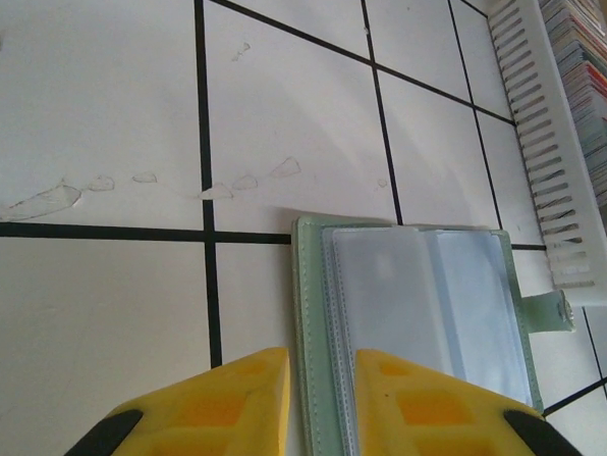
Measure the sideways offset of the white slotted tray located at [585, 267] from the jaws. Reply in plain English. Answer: Should be 17.5 cm right.
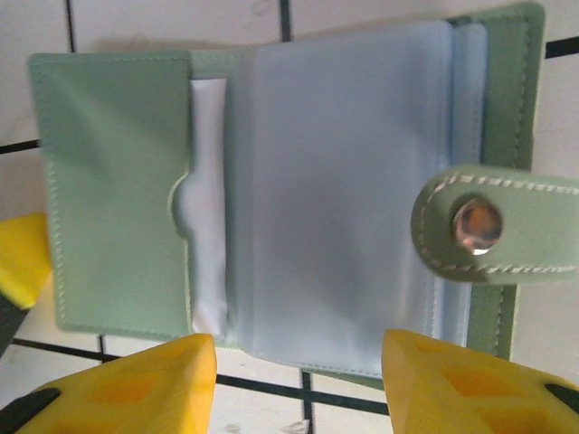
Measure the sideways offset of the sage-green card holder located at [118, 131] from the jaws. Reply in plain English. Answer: Should be 6.2 cm left.
